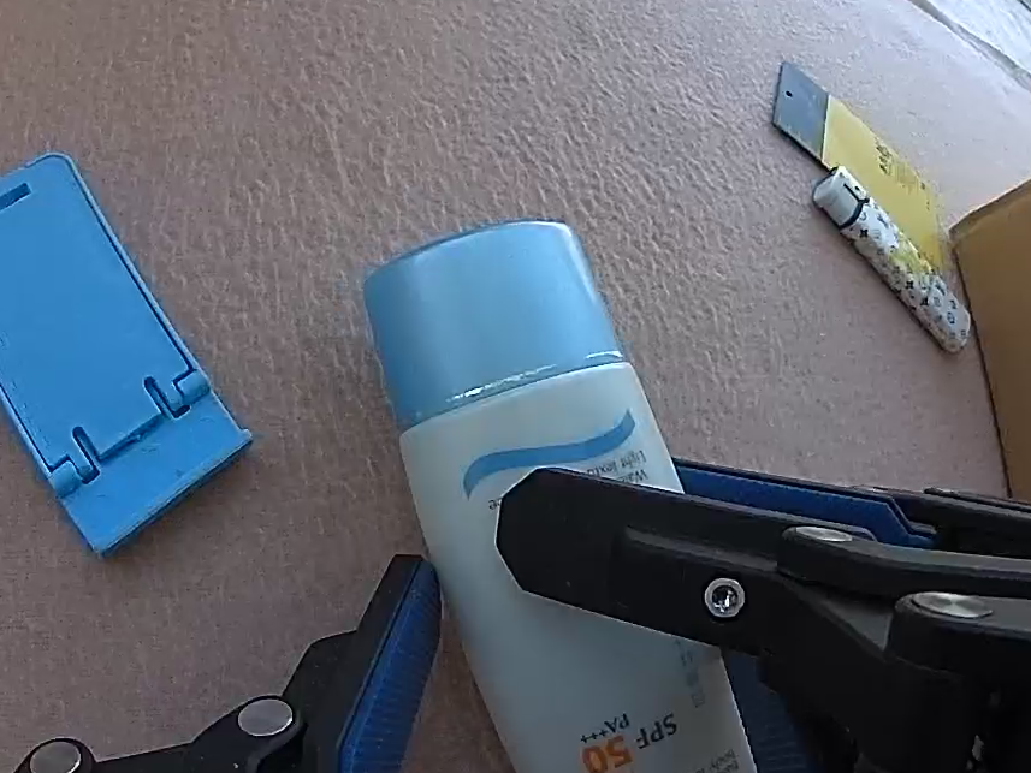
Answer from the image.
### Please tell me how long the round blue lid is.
Around 40 mm, longest side.

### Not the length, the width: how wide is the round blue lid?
28 mm wide.

